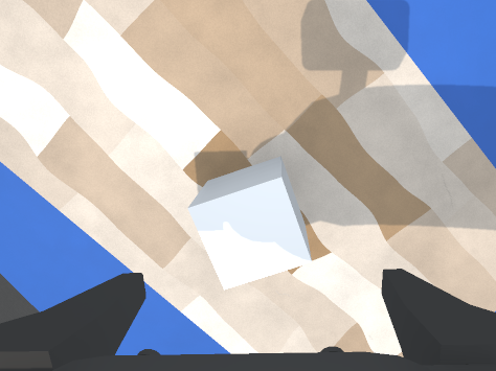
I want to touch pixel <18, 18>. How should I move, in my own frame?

0.144 metres to the left, 0.097 metres up and 0.110 metres forward from the fingertips.

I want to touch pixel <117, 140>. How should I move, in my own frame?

0.098 metres to the left, 0.028 metres up and 0.110 metres forward from the fingertips.

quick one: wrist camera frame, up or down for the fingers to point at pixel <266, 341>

Down in the wrist-cam view.

